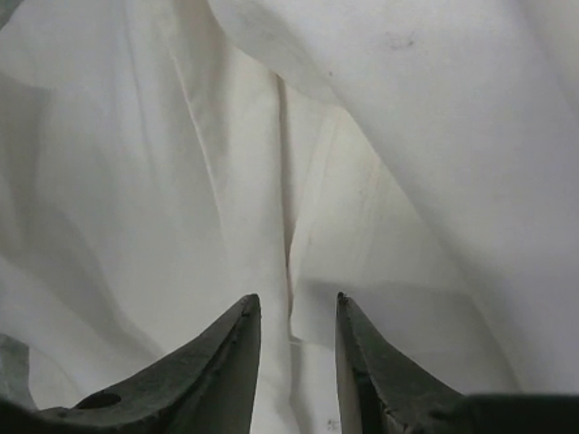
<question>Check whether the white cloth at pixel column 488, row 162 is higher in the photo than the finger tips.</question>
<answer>yes</answer>
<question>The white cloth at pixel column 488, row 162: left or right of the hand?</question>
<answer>right</answer>
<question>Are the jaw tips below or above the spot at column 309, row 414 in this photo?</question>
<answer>above</answer>
